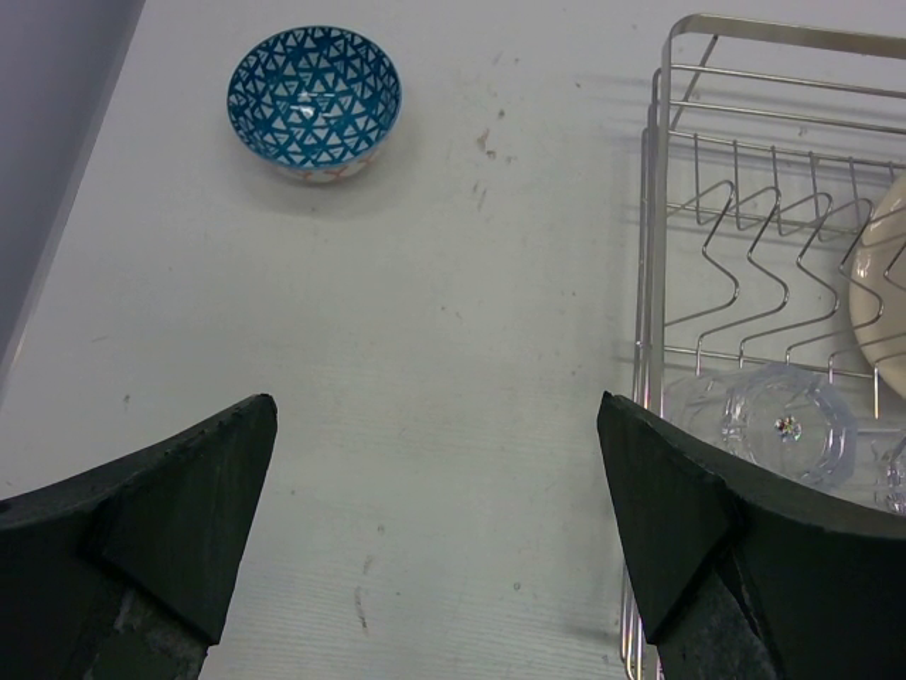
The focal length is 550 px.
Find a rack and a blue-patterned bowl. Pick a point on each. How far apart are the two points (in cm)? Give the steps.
Rack: at (772, 159), depth: about 43.4 cm
Blue-patterned bowl: at (316, 95), depth: about 41.6 cm
Difference in the image plane: about 35.9 cm
Depth difference = 43.4 - 41.6 = 1.8 cm
Distance = sqrt(difference in the image plane^2 + depth difference^2) = sqrt(35.9^2 + 1.8^2) = 35.9 cm
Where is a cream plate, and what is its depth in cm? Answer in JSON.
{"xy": [879, 261], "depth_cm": 39.5}
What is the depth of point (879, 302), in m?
0.38
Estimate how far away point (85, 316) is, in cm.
38.2
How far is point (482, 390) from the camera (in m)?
0.38
